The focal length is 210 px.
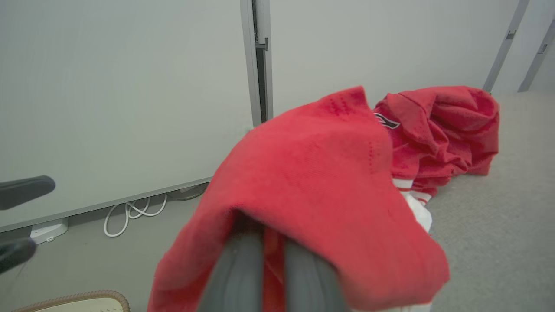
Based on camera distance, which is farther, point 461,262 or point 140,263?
point 140,263

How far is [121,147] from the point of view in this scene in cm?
58.9

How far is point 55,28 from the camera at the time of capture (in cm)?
41.9

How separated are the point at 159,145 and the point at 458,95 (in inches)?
26.44

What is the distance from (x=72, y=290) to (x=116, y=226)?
204 mm

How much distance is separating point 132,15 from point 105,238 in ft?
2.077

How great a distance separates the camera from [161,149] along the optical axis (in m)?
0.630

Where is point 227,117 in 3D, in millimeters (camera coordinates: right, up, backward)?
(-147, 114, -649)

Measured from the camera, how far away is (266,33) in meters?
0.566

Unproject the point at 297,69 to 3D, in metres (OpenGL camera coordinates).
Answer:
(0.066, 0.258, -0.643)

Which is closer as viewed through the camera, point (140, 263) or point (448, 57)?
point (140, 263)

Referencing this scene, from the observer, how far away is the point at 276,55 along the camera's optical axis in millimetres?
603

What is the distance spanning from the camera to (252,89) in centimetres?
63.3

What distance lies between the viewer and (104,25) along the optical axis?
44.6 cm

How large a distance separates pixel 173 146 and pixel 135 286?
38.1cm

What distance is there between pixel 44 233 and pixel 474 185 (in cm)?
105.8

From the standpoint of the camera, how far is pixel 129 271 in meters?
0.551

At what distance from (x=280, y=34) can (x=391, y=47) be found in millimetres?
397

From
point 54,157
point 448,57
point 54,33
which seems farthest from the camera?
point 448,57

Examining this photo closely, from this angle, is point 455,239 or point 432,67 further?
point 432,67

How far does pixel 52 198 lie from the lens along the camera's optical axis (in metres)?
0.590

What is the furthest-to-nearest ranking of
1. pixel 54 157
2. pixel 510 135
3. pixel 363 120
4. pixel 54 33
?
pixel 54 157 → pixel 54 33 → pixel 510 135 → pixel 363 120

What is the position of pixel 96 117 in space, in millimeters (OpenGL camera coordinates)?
(-458, 95, -530)
